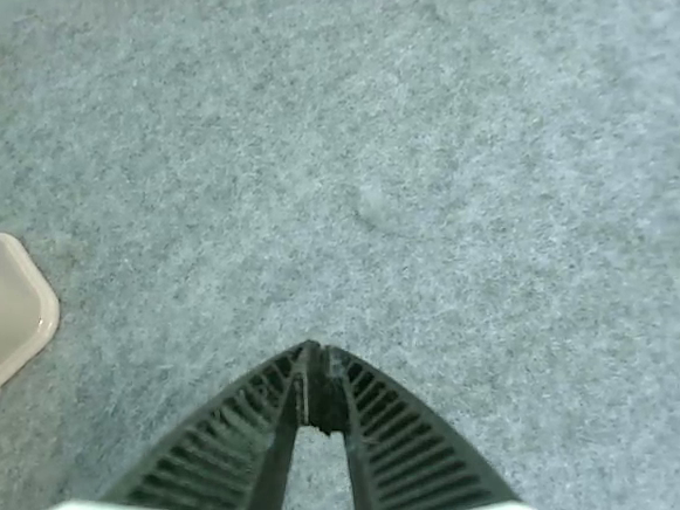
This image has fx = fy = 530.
Measured from the camera, the farther of the spot at pixel [604, 69] and the spot at pixel [201, 109] is the spot at pixel [201, 109].
Measured point to point, the spot at pixel [368, 183] and the spot at pixel [653, 200] are 111 mm apart.
Looking at the spot at pixel [653, 200] and the spot at pixel [55, 166], the camera sits closer to the spot at pixel [653, 200].
From where the picture was taken, the spot at pixel [221, 383] is about 214 mm away.
Given the spot at pixel [368, 183] and the spot at pixel [309, 401], the farther one from the lens is the spot at pixel [368, 183].
